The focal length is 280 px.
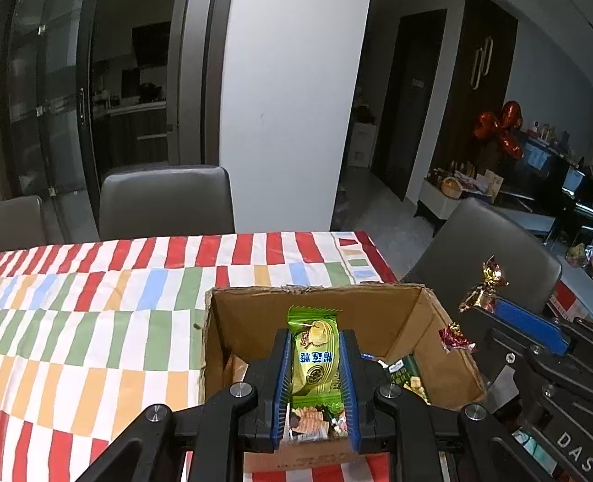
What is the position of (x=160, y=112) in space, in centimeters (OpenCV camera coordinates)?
(-153.9, -147.4, 269.0)

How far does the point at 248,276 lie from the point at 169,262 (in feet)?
0.540

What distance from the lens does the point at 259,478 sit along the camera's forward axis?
0.723ft

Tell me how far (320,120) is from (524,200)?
2641 millimetres

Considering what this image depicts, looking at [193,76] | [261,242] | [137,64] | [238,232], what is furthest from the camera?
[137,64]

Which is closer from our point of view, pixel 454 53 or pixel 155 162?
pixel 454 53

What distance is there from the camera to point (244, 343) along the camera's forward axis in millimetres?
299

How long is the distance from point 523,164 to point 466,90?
1.085 m

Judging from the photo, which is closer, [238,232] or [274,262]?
[274,262]

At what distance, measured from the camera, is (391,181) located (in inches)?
118.93

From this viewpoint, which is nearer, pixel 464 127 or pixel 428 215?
pixel 464 127

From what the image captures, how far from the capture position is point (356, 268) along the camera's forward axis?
1.795 ft

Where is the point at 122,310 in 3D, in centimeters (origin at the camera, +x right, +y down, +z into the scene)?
(-29.3, 10.8, 39.7)

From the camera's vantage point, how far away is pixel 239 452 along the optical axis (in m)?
0.057

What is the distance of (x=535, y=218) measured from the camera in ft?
7.212

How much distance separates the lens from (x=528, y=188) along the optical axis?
232.8cm

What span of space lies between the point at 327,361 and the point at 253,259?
0.450 meters

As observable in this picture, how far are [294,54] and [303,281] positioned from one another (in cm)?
102.6

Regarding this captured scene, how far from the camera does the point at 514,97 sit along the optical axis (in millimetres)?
1836

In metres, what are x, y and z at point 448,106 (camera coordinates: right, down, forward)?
(1.239, -1.165, 1.927)

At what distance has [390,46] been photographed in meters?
2.678

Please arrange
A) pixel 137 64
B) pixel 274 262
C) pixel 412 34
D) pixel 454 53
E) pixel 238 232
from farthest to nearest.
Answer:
pixel 137 64 → pixel 412 34 → pixel 454 53 → pixel 238 232 → pixel 274 262

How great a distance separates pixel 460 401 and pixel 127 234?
75.7cm
